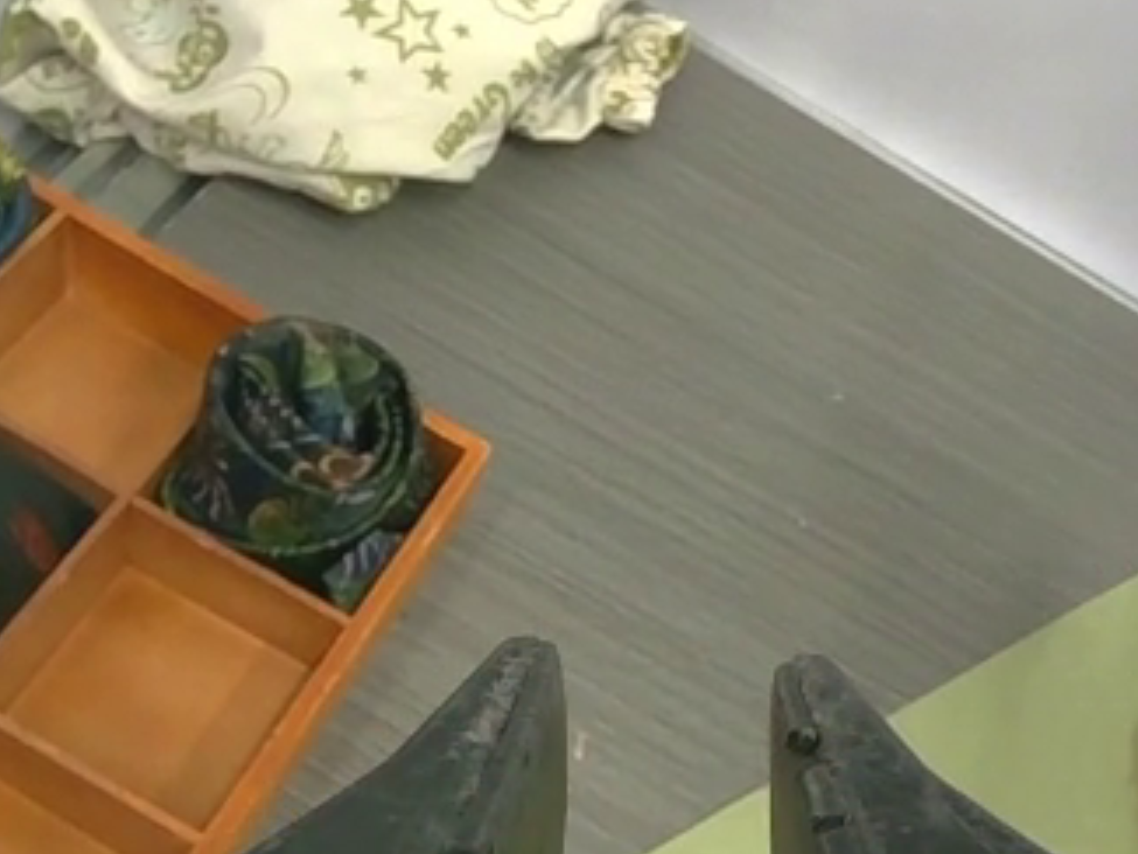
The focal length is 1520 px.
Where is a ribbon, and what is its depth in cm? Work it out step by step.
Position in the image: (295, 474)
Edge pixels: (207, 391), (421, 510)
Size in the image = sqrt((421 - 207)^2 + (510 - 391)^2) = 245 px
Real size: about 7.8 cm
Distance = focal length * real size / size in the image = 1520 * 7.8 / 245 = 48.4 cm
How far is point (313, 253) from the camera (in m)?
0.615
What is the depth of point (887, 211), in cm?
74.2
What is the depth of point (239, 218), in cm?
61.2
